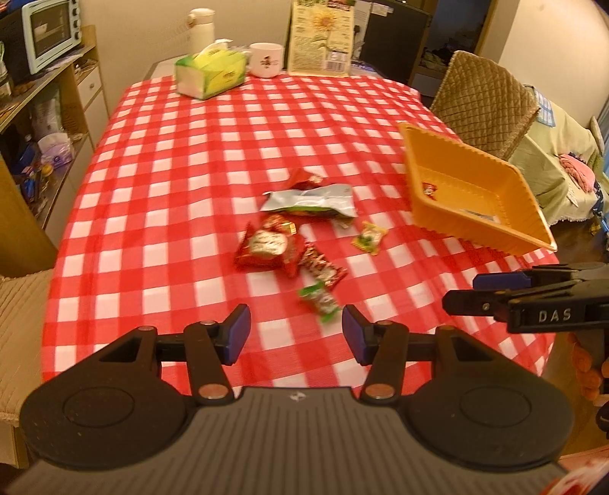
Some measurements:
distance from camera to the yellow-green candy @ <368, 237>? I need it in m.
About 0.326 m
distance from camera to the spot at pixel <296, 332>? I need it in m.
About 0.255 m
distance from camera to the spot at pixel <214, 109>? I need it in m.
About 0.496 m
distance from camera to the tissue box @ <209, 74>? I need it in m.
About 0.487 m
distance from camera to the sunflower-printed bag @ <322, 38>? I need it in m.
About 0.637 m
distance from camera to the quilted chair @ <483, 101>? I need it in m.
About 0.813 m
